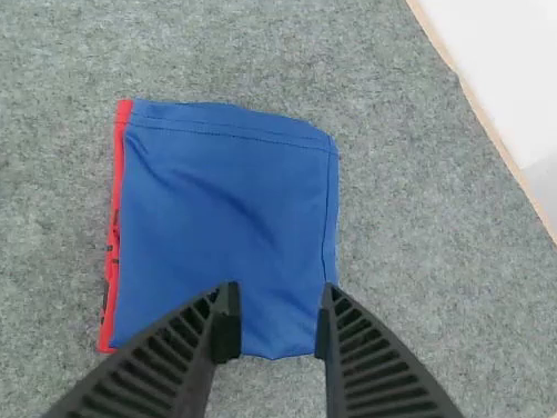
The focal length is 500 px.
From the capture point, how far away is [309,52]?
17.49 inches

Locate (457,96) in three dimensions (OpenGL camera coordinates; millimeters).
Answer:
(170, 107, -479)

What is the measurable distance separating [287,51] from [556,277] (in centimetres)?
30.9

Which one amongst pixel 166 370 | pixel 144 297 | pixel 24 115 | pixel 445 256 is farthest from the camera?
pixel 445 256

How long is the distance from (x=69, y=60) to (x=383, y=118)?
26.0cm

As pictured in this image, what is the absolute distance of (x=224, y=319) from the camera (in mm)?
121

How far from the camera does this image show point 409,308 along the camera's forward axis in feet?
1.29

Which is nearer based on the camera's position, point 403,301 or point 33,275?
point 33,275

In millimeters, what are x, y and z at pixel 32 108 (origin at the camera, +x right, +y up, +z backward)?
(-174, 71, -356)

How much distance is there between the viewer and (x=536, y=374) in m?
0.41

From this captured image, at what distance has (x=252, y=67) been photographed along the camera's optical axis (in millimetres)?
422

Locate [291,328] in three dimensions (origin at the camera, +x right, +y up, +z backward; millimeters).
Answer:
(8, -76, -318)

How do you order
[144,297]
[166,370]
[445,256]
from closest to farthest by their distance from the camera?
1. [166,370]
2. [144,297]
3. [445,256]

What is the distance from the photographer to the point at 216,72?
0.41 meters

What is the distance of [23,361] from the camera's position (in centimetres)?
30.2

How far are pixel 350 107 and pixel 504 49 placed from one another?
149 mm

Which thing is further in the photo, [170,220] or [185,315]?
[170,220]

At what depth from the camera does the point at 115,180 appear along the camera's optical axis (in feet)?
1.10

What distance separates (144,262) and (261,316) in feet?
0.27

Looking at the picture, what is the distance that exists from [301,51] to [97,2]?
0.561 feet

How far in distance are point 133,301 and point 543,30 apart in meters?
0.38

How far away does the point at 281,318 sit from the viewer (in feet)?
1.05

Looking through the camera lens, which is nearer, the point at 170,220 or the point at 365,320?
the point at 365,320
